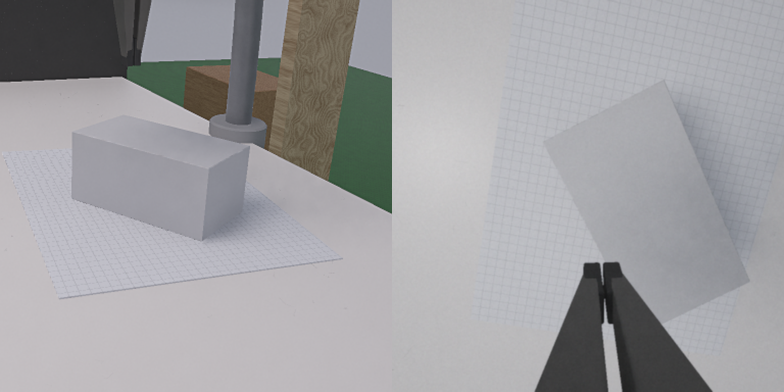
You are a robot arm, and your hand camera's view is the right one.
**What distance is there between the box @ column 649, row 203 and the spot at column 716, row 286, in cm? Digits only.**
8.7

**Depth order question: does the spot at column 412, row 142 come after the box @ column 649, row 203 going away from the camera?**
yes

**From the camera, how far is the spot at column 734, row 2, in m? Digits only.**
0.257

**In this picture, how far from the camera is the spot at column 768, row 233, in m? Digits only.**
0.297

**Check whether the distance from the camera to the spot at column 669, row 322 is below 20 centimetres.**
no

